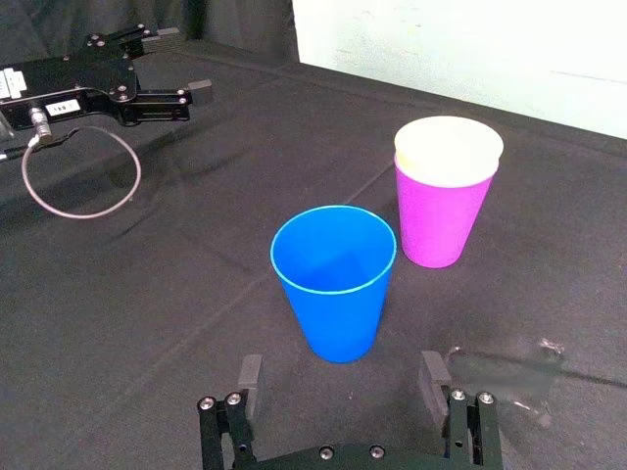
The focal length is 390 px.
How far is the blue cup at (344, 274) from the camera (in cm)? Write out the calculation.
Actual span ~ 8.8 cm
Endpoints: (314, 207), (374, 341)
Span in pixels = sqrt((374 - 314)**2 + (341 - 207)**2) = 147 px
Depth = focal length * actual span / span in pixels = 390 * 8.8 / 147 = 23.3 cm
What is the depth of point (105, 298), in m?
0.293
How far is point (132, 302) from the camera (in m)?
0.289
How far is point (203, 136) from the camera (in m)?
0.466
